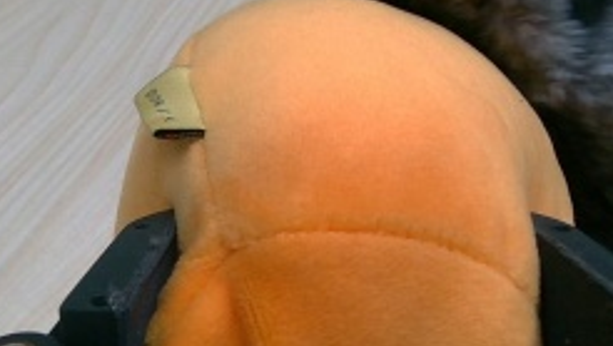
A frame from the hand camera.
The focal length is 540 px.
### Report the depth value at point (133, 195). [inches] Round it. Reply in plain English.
Measured from the camera, point (133, 195) is 4 in away.

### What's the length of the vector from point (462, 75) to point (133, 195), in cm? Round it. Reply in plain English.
Point (133, 195) lies at a distance from point (462, 75) of about 6 cm.

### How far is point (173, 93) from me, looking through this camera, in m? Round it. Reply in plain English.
Point (173, 93) is at a depth of 0.09 m.

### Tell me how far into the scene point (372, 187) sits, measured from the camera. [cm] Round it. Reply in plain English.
In camera coordinates, point (372, 187) has a depth of 7 cm.

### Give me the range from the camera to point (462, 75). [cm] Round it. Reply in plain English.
Point (462, 75) is at a depth of 9 cm.

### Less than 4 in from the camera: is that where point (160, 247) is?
Yes

